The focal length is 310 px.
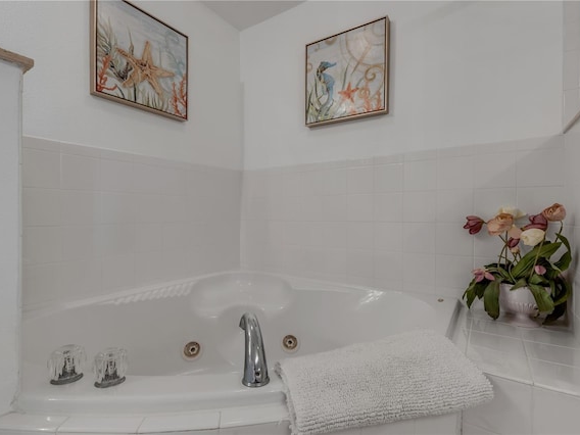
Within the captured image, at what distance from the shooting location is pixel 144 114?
1.50 metres

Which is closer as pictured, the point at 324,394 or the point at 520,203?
the point at 324,394

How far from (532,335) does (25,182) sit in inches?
71.3

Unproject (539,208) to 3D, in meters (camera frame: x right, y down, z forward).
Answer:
(0.98, -0.03, 1.17)

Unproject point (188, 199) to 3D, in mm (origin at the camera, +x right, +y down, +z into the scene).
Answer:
(-551, -97, 1682)

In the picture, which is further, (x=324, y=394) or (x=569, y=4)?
(x=569, y=4)

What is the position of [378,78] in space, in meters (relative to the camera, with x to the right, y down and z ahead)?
(0.44, -0.69, 1.50)

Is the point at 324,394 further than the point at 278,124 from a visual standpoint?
No

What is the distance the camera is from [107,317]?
1246mm

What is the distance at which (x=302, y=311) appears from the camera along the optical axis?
157cm

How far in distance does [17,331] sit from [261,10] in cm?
192

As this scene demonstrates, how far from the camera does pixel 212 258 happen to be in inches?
71.4

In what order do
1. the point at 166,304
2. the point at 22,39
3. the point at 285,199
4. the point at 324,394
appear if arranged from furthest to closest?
the point at 285,199
the point at 166,304
the point at 22,39
the point at 324,394

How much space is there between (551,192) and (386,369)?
3.32ft

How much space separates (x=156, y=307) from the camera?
140 cm

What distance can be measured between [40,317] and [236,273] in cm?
91

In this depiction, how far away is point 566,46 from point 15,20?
2.00 metres

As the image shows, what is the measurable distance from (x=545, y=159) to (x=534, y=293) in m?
0.54

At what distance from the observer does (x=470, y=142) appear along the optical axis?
131cm

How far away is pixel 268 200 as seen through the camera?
189cm

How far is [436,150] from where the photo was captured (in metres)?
1.38

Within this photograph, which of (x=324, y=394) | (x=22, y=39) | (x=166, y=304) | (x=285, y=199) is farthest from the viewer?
(x=285, y=199)

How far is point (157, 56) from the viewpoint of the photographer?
1525mm
